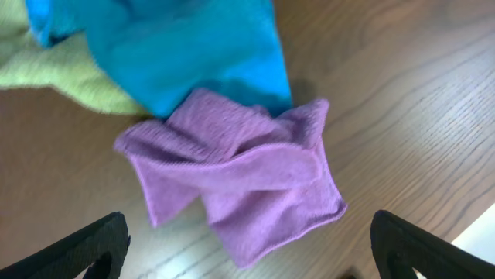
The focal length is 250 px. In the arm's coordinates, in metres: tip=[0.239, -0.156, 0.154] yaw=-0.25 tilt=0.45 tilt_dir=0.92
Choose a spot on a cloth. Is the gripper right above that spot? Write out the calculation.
Cloth: pixel (230, 156)
Where the gripper would land: (221, 181)
Error right in the picture ≈ 0.007 m
Error up in the picture ≈ 0.020 m
Picture right, in the arm's axes = (cos(yaw), sin(yaw)) = (cos(-0.25), sin(-0.25)) = (0.969, -0.247)
Picture up, in the arm's axes = (-sin(yaw), cos(yaw)) = (0.247, 0.969)
Move = error right * picture right + error up * picture up = 0.007 * (0.969, -0.247) + 0.020 * (0.247, 0.969) = (0.012, 0.018) m
Target = tip + move = (0.239, -0.156) + (0.012, 0.018) = (0.251, -0.138) m
Length of the move = sqrt(0.012^2 + 0.018^2) = 0.022 m
Lined up (within 0.02 m)? 0.022 >= 0.02, so no
